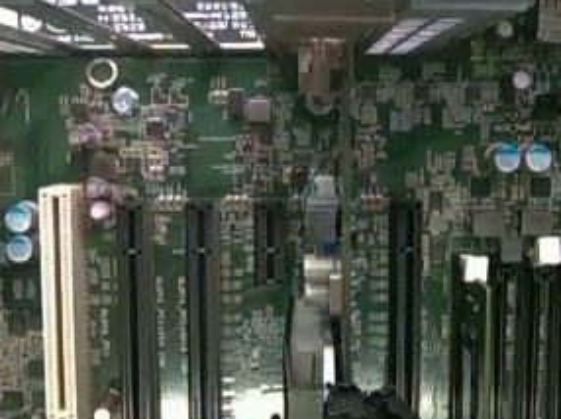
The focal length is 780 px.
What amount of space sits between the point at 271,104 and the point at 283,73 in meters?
0.010

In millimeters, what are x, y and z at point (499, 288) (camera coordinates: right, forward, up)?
(66, 231, -24)

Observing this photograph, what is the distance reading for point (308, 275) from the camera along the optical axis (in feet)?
0.582

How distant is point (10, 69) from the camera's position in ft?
0.769

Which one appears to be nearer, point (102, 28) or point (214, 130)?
point (102, 28)

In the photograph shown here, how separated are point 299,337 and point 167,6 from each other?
0.080 m

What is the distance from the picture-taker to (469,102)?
9.13 inches

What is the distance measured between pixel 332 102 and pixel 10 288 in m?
0.112

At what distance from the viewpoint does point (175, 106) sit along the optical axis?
0.235m

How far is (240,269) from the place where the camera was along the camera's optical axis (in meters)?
0.240

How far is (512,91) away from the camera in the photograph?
0.229 meters

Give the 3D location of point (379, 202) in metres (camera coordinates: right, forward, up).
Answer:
(0.031, 0.236, 0.002)

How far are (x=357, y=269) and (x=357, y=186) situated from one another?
0.026 m

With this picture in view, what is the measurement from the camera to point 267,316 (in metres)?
0.242

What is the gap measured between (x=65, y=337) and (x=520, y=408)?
0.463 ft

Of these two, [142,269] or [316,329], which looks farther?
[142,269]

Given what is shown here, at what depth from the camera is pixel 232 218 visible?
0.783 ft

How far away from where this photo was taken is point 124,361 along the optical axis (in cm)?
24.3

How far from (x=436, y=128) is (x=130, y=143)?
93mm

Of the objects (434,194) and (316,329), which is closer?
(316,329)

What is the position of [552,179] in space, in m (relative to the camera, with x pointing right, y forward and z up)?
(0.084, 0.234, 0.009)
